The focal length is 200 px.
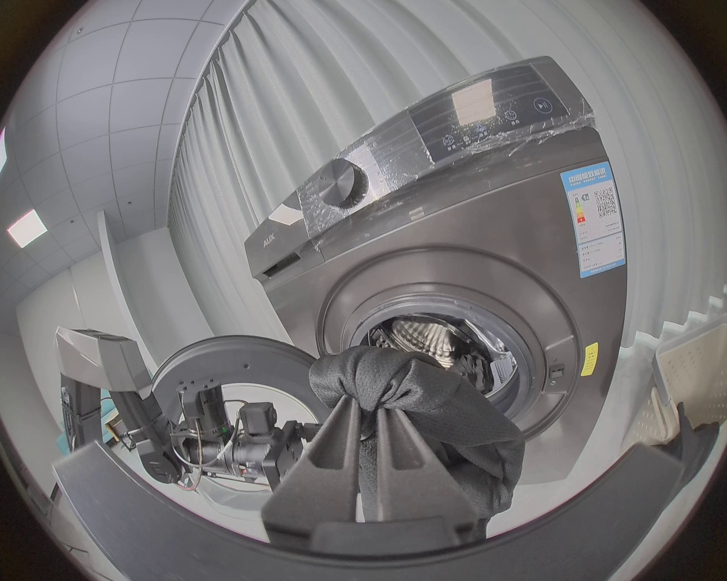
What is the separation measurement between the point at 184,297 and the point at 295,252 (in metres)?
4.159

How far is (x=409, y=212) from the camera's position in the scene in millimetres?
210

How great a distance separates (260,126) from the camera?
840mm

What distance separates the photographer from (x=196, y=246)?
2.111 meters

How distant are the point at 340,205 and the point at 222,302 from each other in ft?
8.589

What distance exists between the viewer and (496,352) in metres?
0.531

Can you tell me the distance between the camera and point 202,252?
2.029 meters

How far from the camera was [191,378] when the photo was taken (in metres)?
0.260

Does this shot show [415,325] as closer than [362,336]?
No

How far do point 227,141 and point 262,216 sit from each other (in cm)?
71.2

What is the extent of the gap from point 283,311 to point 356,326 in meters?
0.183

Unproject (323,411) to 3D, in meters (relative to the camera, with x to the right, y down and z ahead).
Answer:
(-0.084, 0.252, 0.362)

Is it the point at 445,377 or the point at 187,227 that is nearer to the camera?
the point at 445,377

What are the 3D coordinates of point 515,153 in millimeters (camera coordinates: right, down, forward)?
(144, -130, 134)

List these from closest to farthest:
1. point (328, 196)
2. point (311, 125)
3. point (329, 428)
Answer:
point (329, 428)
point (328, 196)
point (311, 125)

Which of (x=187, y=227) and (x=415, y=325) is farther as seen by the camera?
(x=187, y=227)

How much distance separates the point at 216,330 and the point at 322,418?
3.531 m

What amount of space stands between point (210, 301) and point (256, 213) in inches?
86.70

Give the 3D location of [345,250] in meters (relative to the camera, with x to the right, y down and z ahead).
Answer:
(-0.026, -0.055, 0.271)

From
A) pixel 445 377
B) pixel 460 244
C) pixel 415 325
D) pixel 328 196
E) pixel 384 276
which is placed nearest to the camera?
pixel 445 377

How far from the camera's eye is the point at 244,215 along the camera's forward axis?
1192mm

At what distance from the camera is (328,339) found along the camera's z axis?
1.269 feet

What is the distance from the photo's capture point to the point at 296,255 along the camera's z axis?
0.315 metres
